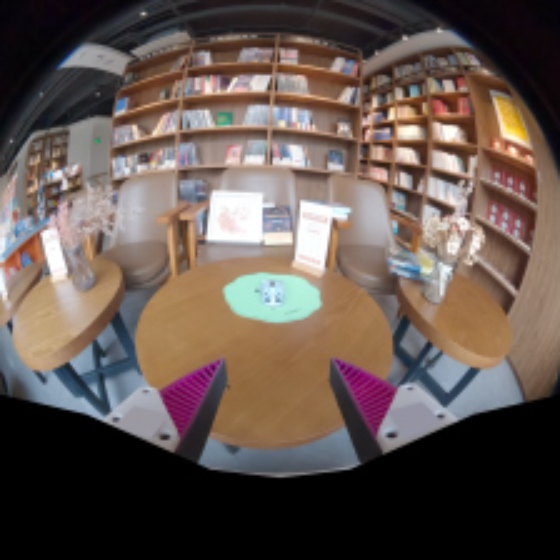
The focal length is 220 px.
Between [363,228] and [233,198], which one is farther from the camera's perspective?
[363,228]

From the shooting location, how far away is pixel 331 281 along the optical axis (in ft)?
2.171

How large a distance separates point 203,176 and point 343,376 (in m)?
2.415

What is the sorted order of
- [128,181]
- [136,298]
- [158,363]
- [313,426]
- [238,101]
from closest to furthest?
[313,426], [158,363], [128,181], [136,298], [238,101]

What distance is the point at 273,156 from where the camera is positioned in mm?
1826

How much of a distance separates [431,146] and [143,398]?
9.917 feet

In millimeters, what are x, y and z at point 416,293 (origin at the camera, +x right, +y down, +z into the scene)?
(457, 49, 633)

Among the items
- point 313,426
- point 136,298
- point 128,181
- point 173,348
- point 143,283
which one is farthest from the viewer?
point 136,298

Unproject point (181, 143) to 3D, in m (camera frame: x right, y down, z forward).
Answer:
(-0.963, -1.317, 1.661)

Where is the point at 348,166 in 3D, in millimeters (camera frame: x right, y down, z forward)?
(745, -1231, 2079)

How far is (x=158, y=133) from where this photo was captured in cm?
152.1

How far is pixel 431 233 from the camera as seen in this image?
1.638 ft

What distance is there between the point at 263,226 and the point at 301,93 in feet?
5.303

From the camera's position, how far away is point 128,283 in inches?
31.88

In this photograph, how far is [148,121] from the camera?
1.549m

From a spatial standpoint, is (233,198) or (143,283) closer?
(143,283)

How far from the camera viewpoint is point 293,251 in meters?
1.102

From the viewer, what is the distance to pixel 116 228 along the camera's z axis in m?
1.049

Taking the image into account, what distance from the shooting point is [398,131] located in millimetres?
2314

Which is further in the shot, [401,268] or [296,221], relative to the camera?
[296,221]

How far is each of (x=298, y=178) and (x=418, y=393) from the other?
2.442 metres

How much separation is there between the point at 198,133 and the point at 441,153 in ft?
8.783

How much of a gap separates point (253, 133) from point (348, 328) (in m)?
2.192
